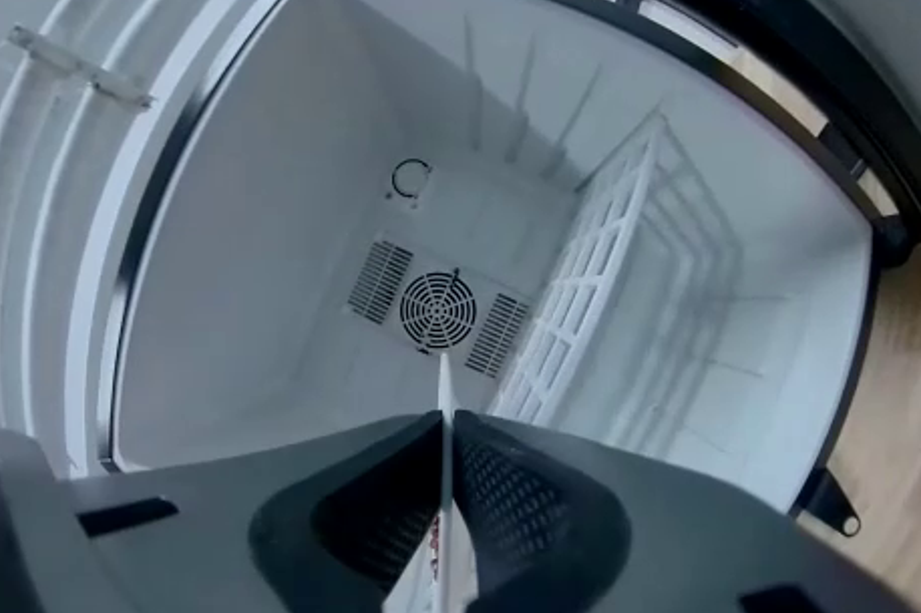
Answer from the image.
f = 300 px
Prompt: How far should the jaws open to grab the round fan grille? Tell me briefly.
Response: Something like 8.0 centimeters.

